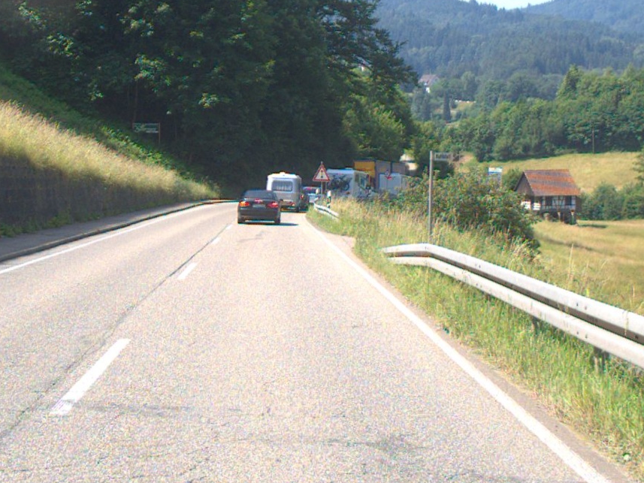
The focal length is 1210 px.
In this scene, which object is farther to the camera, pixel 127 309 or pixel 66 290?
pixel 66 290

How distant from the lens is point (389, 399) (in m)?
9.04

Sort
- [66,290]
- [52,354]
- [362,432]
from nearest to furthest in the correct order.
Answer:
[362,432] → [52,354] → [66,290]

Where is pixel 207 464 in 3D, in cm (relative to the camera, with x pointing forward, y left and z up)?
(690, 65, -121)

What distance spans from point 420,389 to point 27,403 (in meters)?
3.05

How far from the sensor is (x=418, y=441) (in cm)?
766

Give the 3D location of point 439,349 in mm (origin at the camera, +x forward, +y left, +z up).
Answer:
(11863, -1129, -992)

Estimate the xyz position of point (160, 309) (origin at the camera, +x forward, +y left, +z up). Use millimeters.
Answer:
(15167, 2029, -821)

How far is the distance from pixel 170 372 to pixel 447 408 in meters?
2.57

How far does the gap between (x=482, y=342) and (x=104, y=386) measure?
4174mm

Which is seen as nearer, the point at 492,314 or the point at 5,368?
the point at 5,368

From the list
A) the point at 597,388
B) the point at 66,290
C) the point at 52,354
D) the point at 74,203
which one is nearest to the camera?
the point at 597,388

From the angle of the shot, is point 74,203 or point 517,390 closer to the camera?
point 517,390

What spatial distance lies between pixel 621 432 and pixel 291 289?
1102 centimetres

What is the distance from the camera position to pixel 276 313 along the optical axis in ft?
49.1

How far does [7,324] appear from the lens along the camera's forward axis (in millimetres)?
13442

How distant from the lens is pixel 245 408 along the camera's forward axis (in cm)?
855

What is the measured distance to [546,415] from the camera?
8643 millimetres

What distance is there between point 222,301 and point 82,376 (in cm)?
676

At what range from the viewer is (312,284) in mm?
19472

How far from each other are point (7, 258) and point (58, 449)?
56.4 ft

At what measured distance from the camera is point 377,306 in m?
16.2

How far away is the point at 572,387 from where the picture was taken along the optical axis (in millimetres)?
8780
